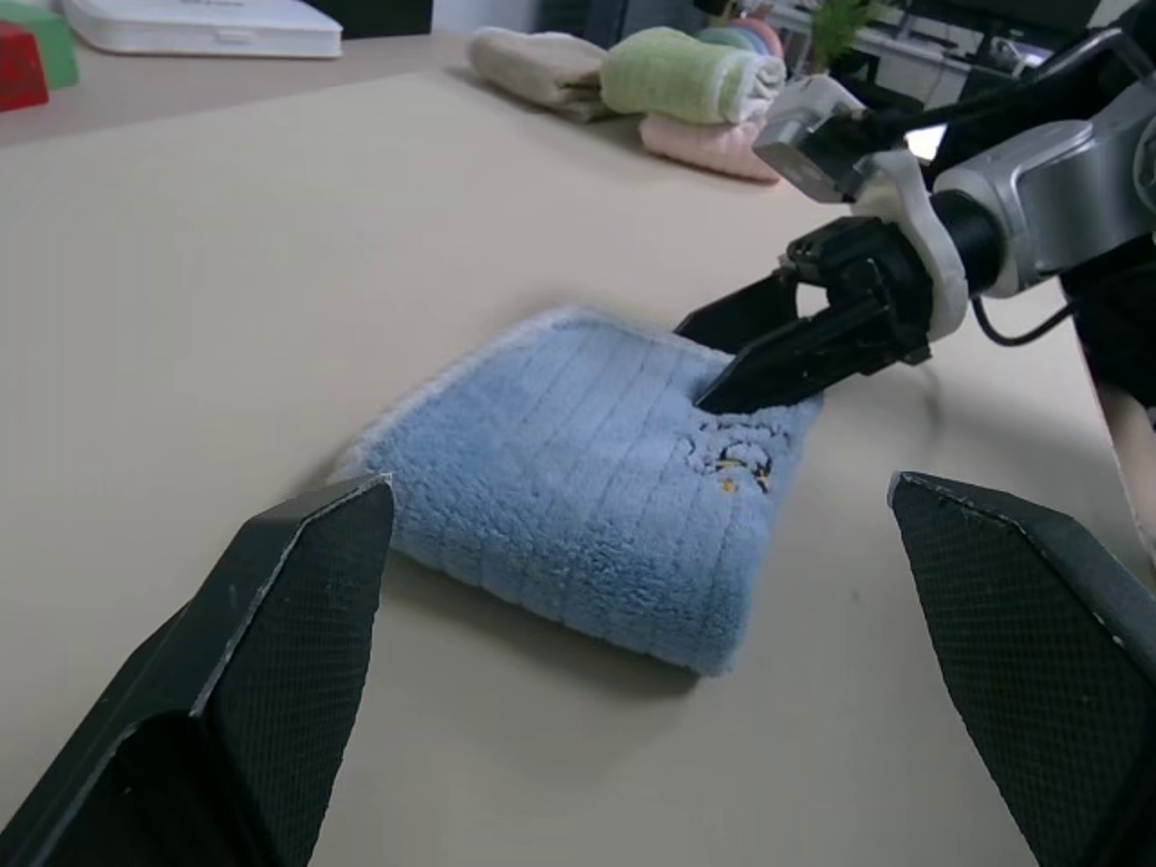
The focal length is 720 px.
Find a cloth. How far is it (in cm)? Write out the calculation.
Pixel: (564, 479)
Edge pixels: (411, 398), (768, 538)
Span in pixels = sqrt((768 - 411)^2 + (538 - 398)^2) = 383 px
Real span ≈ 11.4 cm
Depth = focal length * real span / span in pixels = 720 * 11.4 / 383 = 21.4 cm
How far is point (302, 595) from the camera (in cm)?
7.1
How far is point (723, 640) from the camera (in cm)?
18.0
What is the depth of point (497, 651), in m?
0.18
